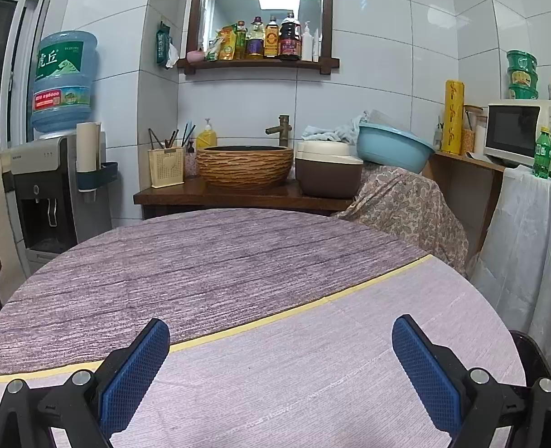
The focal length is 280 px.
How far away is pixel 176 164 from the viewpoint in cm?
106.2

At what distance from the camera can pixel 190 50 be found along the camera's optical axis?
1136 millimetres

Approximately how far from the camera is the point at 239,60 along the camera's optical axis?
1.101 meters

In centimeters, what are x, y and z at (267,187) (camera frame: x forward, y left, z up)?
(100.9, 2.9, 13.1)

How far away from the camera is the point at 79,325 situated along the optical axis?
0.871 ft

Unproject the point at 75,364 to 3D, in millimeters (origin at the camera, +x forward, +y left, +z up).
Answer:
(209, 213, -144)

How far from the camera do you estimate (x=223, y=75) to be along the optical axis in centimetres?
120.7

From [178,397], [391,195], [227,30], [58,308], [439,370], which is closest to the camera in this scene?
[439,370]

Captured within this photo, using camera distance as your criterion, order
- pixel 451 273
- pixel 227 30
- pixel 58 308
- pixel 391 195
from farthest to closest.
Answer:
pixel 227 30, pixel 391 195, pixel 451 273, pixel 58 308

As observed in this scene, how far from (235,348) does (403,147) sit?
2.999 ft

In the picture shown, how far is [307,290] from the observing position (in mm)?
381

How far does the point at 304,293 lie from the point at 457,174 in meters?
1.289

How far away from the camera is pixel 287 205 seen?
919 millimetres

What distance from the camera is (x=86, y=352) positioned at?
229mm

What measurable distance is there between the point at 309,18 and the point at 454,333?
142.0 centimetres

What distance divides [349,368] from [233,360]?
11.8 centimetres

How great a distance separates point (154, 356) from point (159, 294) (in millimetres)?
291

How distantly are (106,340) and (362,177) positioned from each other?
3.047ft

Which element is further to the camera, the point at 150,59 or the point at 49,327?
the point at 150,59

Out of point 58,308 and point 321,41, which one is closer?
point 58,308

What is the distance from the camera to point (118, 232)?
0.549 metres

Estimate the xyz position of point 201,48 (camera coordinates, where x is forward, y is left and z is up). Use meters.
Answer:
(1.160, 0.370, 0.885)

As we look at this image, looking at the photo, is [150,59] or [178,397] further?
[150,59]
